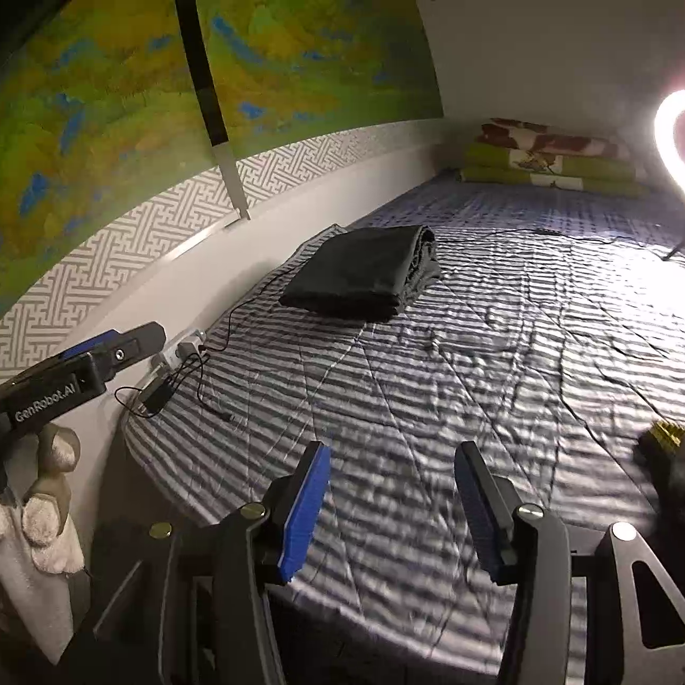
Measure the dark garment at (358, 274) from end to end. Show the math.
Real span ≈ 29.3 cm
Opposite edges: (293, 278), (439, 271)
Apparent span = sqrt((439 - 293)^2 + (278 - 271)^2) = 146 px
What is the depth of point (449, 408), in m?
0.405
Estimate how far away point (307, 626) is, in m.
0.223
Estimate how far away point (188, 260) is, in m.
0.644
